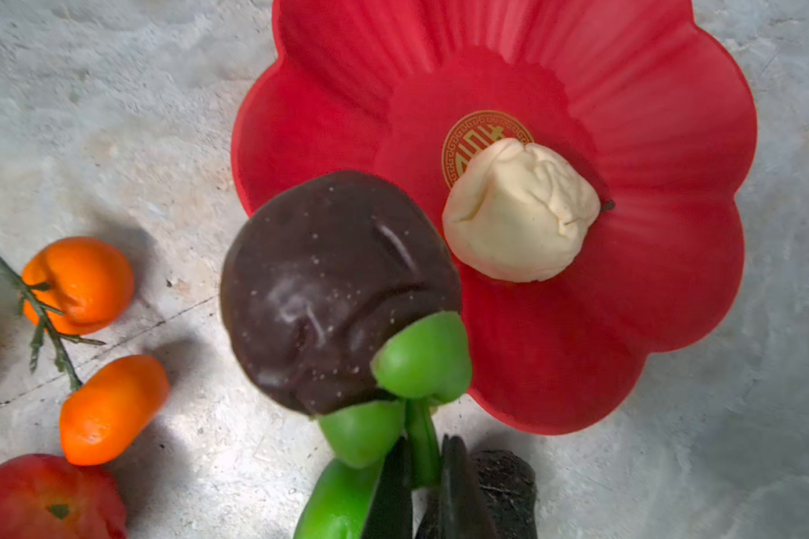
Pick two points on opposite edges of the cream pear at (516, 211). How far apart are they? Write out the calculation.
Real span ≈ 6.1 cm
Edge pixels: (460, 178), (580, 249)
Apparent span = √((580 - 460)² + (249 - 178)²) = 139 px
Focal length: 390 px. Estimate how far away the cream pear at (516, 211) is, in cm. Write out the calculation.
Distance from the camera = focal length · real span / apparent span = 390 · 6.1 / 139 = 17.1 cm
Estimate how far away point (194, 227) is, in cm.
20.9
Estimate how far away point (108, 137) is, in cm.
20.8
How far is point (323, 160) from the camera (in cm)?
20.0
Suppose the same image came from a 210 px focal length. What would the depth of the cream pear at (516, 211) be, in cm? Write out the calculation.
Distance from the camera = focal length · real span / apparent span = 210 · 6.1 / 139 = 9.2 cm
